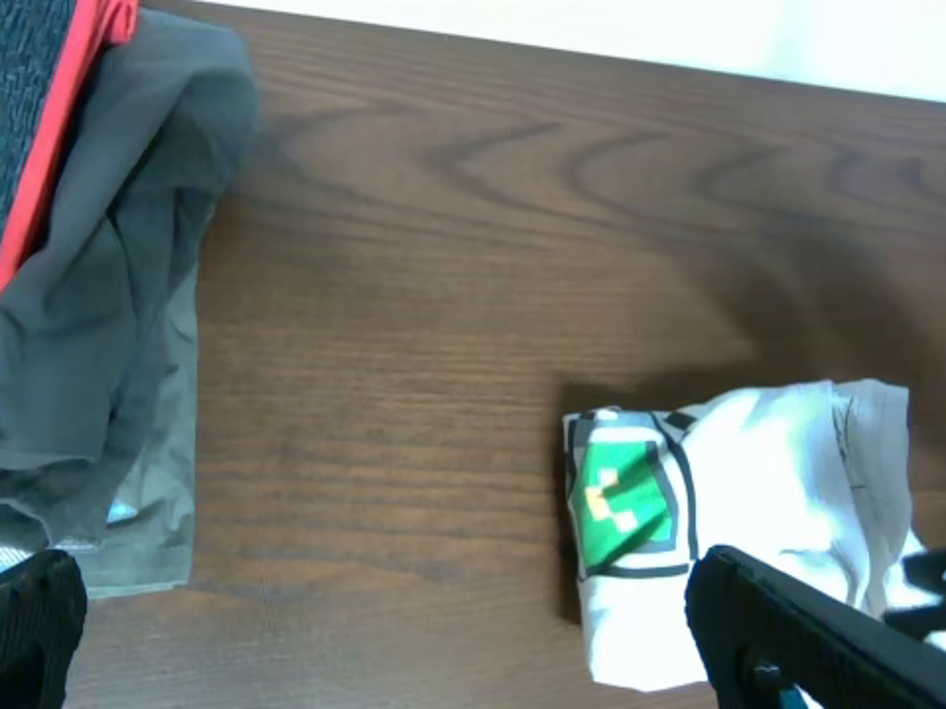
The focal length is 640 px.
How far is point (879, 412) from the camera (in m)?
0.339
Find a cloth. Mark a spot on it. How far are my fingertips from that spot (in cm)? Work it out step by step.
Where the fingertips would meet: pixel (383, 581), depth ≈ 9.5 cm
Cloth: pixel (763, 471), depth ≈ 32.7 cm
Forward = object depth − fingertip depth = 32.7 − 9.5 = 23.2 cm
Right of the fingertips ≈ 19.3 cm
Down from the fingertips ≈ 2.6 cm
Straight-line distance = √(forward² + right² + down²) = √(23.2² + 19.3² + 2.6²) = 30.3 cm
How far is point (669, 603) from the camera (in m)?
0.306
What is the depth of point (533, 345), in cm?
38.9
